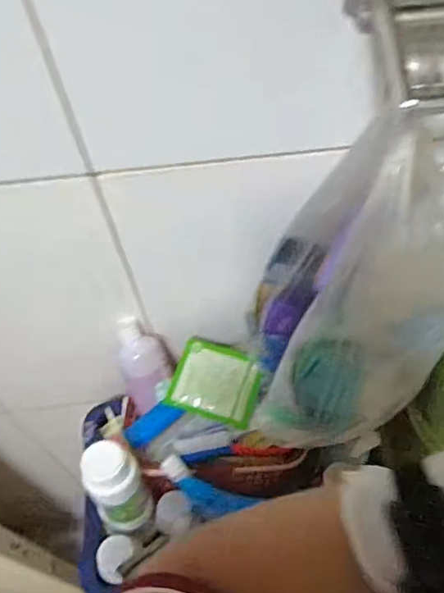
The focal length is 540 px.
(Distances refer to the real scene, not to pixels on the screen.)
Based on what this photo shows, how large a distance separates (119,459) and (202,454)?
0.327 ft

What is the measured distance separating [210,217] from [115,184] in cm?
11.2

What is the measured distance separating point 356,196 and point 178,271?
0.290 m

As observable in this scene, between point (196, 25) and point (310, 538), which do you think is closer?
point (310, 538)

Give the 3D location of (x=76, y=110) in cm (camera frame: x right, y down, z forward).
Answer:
(-11.2, -13.9, 48.4)

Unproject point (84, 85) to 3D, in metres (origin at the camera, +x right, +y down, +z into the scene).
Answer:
(-0.103, -0.155, 0.477)

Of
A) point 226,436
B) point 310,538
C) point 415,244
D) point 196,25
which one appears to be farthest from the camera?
point 226,436

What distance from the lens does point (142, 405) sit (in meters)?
0.699

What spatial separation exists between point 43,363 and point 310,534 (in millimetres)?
638

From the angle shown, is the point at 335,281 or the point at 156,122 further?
the point at 156,122

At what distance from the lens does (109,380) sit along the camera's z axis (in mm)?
904

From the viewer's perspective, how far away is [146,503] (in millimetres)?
612

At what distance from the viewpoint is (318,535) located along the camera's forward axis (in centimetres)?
29.7

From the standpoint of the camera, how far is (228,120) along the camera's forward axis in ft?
1.771

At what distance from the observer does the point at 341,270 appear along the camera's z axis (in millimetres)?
452

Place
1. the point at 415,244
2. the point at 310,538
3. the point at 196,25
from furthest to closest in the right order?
the point at 196,25, the point at 415,244, the point at 310,538

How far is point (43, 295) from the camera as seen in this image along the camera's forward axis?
2.618 ft

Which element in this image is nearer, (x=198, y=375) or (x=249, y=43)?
(x=249, y=43)

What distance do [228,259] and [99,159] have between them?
8.74 inches

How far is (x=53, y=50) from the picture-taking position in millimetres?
448

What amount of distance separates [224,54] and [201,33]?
0.024 metres

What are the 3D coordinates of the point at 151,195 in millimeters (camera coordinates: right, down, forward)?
(-74, -101, 638)

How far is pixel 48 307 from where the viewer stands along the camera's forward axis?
810 mm
